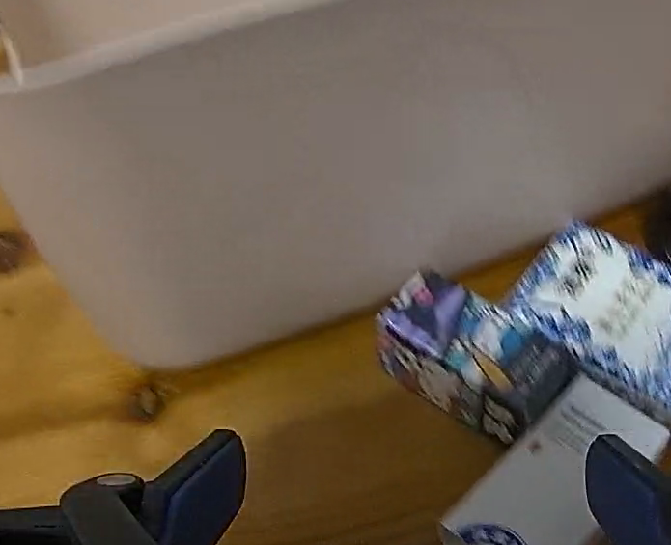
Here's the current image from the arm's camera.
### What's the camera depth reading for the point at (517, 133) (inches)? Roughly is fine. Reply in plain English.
Somewhere near 7 inches.

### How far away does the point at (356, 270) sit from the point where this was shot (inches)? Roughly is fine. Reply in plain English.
The depth is 8 inches.

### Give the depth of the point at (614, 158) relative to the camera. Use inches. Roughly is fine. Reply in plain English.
That's 8 inches.

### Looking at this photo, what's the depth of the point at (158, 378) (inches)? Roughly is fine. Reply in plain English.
It's roughly 8 inches from the lens.

